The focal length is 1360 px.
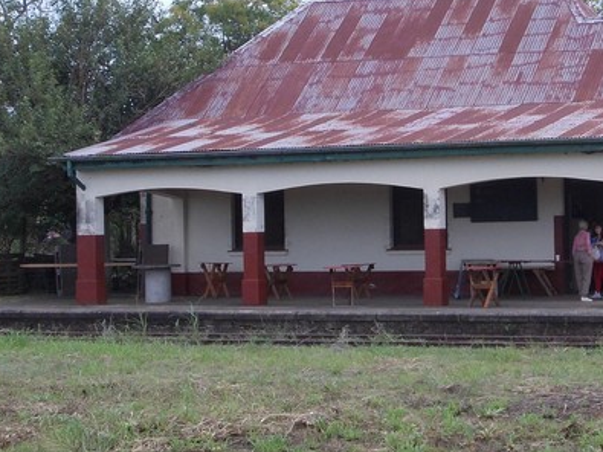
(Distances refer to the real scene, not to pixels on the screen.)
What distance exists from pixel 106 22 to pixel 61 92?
1.88 metres

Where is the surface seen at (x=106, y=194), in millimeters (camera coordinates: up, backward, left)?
(553, -24220, 3424)

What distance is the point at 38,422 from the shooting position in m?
11.1

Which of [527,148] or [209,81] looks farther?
[209,81]

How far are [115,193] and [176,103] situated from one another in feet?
14.6

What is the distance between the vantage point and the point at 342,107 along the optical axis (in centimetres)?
2598

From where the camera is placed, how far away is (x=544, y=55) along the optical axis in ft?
84.1

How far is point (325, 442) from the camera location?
10181 mm

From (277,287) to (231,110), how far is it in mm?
4094

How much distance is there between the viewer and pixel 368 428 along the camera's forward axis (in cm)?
1051

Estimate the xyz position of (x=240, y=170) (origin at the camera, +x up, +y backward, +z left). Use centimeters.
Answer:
(94, -2299, 102)

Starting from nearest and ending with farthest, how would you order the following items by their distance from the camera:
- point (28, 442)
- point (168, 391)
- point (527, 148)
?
point (28, 442) → point (168, 391) → point (527, 148)

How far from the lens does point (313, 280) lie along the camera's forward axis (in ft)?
84.4

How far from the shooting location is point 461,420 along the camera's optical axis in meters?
10.6

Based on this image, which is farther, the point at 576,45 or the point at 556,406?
the point at 576,45

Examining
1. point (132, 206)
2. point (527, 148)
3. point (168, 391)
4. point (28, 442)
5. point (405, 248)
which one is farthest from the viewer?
point (132, 206)

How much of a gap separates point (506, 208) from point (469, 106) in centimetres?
205

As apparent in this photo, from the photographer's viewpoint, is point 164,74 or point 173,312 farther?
point 164,74

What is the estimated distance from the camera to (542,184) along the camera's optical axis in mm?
24028

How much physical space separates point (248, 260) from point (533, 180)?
210 inches

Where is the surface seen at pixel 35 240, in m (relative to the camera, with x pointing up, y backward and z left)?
(-0.35, -34.01, 6.51)

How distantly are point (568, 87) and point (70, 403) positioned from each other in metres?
14.9

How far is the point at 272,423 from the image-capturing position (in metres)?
10.7
